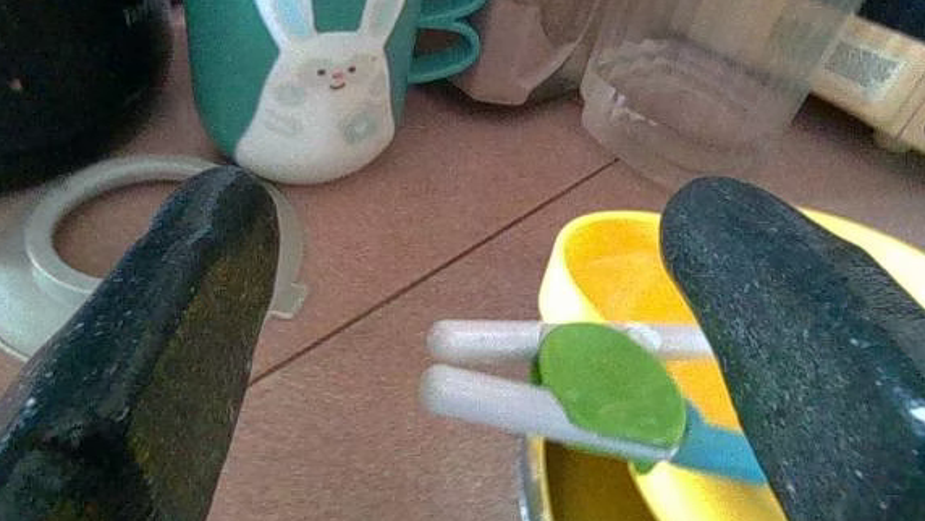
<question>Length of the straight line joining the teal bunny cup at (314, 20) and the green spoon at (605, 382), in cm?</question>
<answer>Straight line: 13.0cm.</answer>
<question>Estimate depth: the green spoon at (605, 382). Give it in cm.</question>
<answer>Around 11.1cm.</answer>
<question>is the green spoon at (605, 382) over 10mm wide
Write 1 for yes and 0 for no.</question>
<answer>1</answer>
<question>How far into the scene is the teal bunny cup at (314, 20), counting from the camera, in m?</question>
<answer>Depth: 0.191m.</answer>
